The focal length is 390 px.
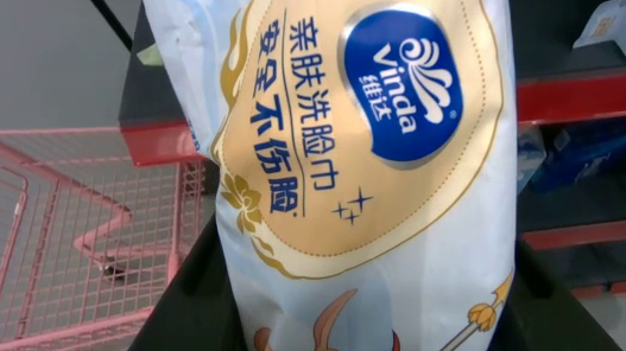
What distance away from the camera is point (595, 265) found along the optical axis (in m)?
1.023

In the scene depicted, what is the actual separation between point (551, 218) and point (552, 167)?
0.100 meters

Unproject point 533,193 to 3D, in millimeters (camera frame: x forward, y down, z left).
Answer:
(732, 36, -415)

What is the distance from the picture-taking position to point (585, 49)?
35.5 centimetres

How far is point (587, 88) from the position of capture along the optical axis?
1.134 feet

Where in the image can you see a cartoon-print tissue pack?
(359, 129)

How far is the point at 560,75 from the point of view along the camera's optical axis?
0.344 m

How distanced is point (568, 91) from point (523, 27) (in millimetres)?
75

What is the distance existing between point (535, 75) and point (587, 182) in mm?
515

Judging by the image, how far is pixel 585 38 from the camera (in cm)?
35.5

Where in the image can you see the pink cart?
(16, 212)

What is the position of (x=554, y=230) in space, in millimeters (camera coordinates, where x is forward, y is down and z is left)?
(692, 100, -431)

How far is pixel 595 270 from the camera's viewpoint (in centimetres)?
101.7

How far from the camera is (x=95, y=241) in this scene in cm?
108.3

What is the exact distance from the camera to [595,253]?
3.393 ft
